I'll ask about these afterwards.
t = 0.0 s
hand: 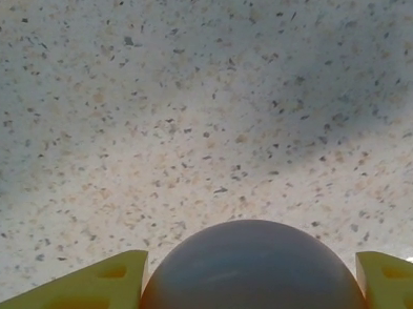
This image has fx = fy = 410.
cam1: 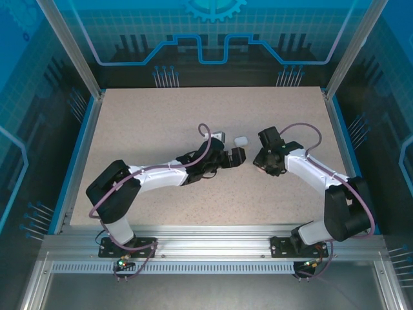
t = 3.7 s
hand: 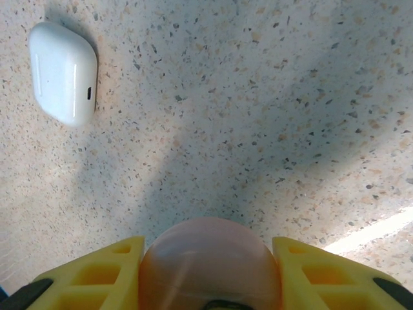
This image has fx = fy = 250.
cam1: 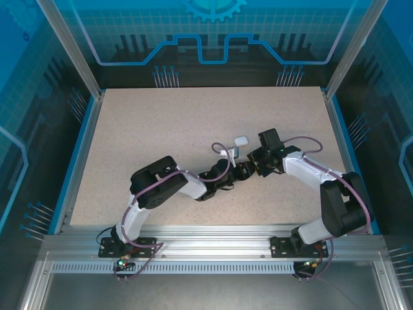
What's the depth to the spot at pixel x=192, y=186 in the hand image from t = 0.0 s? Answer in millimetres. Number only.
167
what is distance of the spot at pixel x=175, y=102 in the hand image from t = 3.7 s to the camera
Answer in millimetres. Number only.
139
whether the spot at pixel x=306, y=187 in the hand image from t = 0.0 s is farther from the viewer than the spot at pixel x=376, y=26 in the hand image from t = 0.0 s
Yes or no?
yes
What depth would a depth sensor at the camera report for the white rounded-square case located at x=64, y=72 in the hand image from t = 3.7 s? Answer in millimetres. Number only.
144
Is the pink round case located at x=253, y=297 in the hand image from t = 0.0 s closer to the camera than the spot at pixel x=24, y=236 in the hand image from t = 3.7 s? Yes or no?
yes
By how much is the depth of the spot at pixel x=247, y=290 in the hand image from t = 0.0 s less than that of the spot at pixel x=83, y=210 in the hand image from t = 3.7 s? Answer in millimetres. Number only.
161
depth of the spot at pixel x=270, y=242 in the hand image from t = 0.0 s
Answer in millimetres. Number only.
85
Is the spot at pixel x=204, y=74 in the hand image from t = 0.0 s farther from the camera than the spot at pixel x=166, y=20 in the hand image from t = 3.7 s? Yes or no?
yes
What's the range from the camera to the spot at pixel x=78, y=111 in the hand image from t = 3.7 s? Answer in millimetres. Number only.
158
